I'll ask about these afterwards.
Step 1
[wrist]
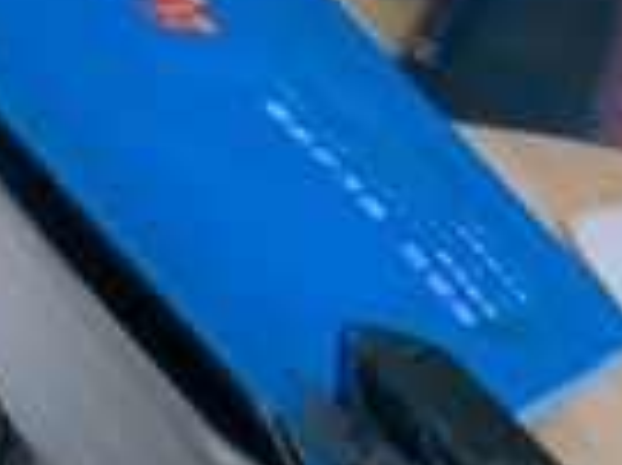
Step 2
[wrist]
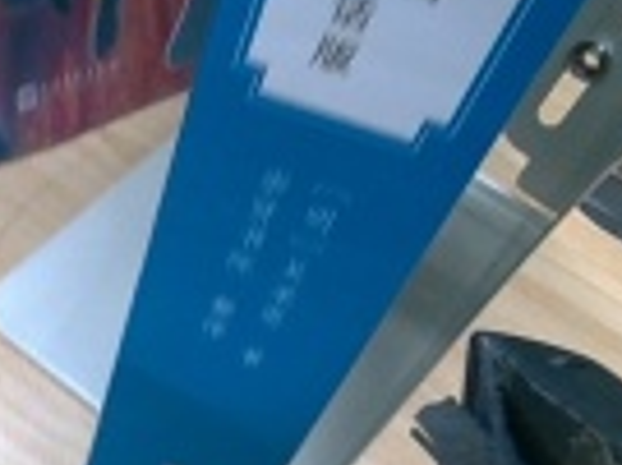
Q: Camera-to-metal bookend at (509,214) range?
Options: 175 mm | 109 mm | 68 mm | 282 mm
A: 282 mm
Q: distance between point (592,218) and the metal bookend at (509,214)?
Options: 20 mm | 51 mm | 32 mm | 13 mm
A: 32 mm
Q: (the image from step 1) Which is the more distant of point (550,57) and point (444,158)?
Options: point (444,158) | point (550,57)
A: point (550,57)
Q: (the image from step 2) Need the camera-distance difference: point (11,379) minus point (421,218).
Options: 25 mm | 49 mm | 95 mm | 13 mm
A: 95 mm
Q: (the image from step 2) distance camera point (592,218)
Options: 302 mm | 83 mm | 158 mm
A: 302 mm
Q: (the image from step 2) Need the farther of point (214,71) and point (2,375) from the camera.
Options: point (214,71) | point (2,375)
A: point (2,375)
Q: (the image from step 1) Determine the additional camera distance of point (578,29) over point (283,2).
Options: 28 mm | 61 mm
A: 61 mm
